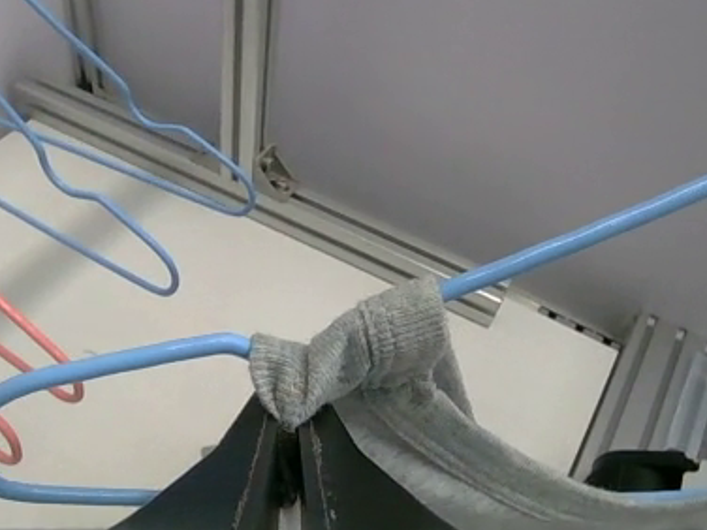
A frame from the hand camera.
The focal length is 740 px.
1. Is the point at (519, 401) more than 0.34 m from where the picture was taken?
yes
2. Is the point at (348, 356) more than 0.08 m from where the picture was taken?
yes
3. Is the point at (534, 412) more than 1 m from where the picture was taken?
no
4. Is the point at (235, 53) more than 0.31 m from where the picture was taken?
yes
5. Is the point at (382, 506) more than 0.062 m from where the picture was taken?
yes
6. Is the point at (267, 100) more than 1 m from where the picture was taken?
no
